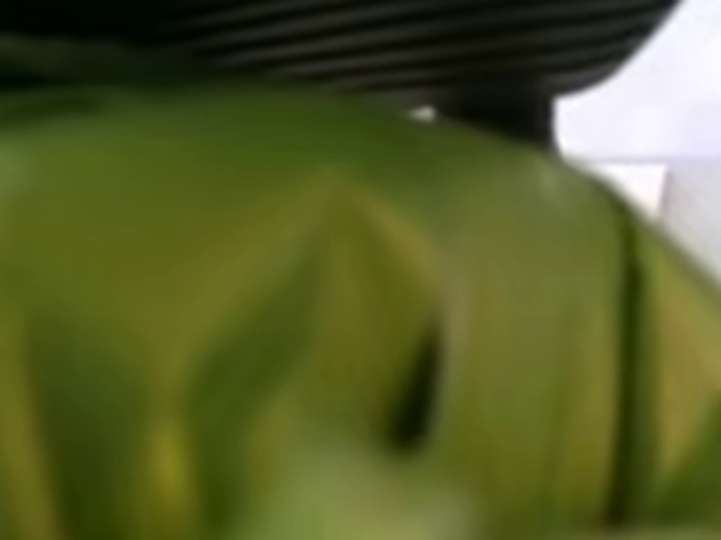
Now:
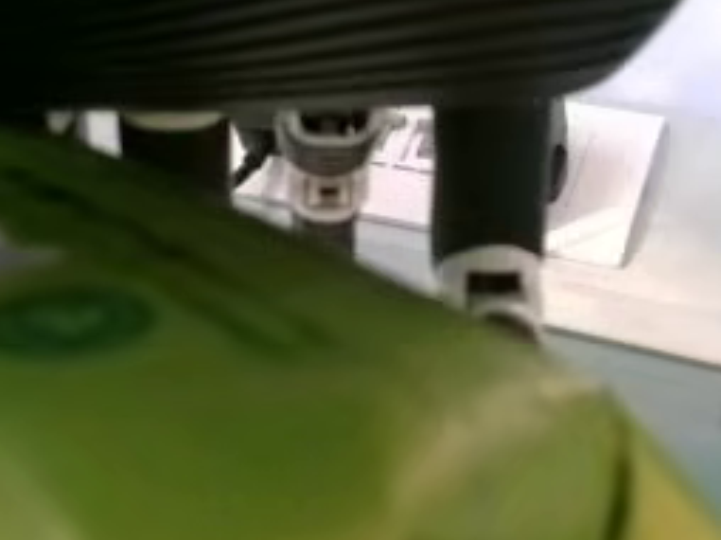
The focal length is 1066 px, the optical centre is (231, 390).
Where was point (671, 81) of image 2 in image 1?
[668, 130]
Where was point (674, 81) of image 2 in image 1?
[671, 130]
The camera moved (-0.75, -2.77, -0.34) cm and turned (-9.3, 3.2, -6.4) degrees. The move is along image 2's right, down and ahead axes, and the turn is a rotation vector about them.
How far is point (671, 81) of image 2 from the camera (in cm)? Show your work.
In image 1: (668, 130)
Lens distortion: too large to triangulate
Depth ≈ 43.9 cm
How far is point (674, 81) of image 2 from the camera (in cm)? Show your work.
In image 1: (671, 130)
Lens distortion: too large to triangulate
Depth ≈ 43.8 cm
